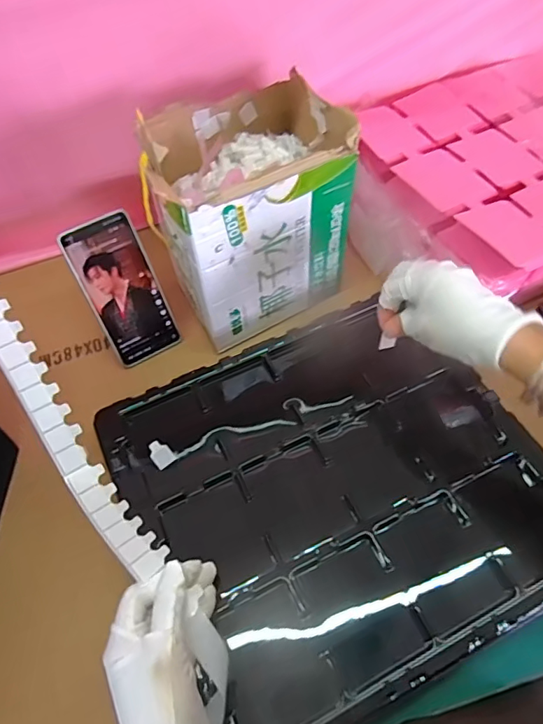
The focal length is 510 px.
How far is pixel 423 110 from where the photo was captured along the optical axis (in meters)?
0.638

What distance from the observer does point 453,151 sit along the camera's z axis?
1.945ft

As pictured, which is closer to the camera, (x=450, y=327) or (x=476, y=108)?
(x=450, y=327)

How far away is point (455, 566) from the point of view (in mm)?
434

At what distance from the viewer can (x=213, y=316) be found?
0.546 meters

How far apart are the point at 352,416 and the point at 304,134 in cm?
31.7

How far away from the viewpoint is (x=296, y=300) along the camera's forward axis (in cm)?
61.1

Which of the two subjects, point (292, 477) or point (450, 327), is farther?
point (292, 477)

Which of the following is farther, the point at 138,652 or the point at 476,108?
the point at 476,108

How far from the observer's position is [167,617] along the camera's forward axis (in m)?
0.348

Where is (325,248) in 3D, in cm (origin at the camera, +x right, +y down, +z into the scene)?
(6.0, -12.8, 57.0)

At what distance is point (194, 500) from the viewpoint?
480 millimetres

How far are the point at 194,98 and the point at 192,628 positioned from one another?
53.9cm

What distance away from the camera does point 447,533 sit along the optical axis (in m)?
0.450

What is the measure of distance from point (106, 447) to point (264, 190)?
0.956 feet

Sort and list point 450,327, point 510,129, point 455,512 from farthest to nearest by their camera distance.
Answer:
point 510,129 > point 455,512 > point 450,327

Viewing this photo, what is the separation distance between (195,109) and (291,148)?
11.2 centimetres

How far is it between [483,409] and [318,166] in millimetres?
292

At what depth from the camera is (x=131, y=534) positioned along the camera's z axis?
1.343 feet

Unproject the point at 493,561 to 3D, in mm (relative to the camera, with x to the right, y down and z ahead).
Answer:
(188, 169, 430)

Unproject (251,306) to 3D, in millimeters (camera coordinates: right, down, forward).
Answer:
(-23, -63, 577)

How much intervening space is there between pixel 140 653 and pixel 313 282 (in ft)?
1.374

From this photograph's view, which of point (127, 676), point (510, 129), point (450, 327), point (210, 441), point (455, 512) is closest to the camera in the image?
point (127, 676)
